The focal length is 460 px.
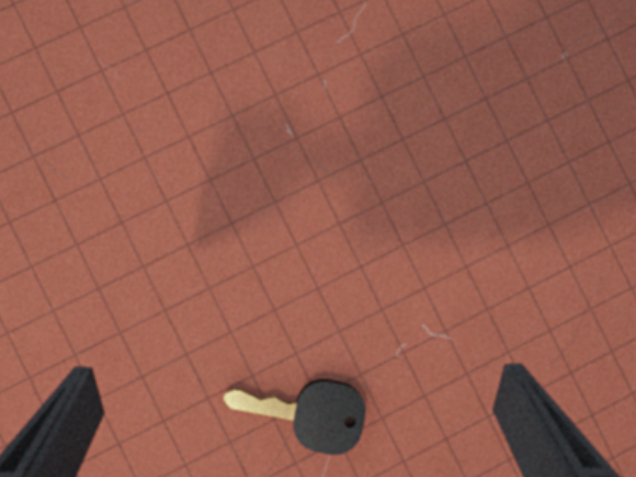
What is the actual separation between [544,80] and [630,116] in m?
0.04

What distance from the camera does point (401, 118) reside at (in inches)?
6.81

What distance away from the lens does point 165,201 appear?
166 millimetres

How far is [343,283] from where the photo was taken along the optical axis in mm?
172

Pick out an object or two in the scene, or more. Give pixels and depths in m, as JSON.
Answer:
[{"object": "key", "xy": [313, 414], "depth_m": 0.167}]

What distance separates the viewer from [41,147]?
16.2cm

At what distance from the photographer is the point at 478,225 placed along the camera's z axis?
0.18 metres

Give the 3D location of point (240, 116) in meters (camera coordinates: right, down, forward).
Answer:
(-0.028, -0.045, 0.168)

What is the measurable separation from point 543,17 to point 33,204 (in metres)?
0.20

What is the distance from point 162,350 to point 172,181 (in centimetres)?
6.1

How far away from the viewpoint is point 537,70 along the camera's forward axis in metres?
0.18

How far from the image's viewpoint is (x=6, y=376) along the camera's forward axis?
0.531ft

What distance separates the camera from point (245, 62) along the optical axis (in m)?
0.17

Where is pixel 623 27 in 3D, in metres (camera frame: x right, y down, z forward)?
(0.116, -0.081, 0.180)
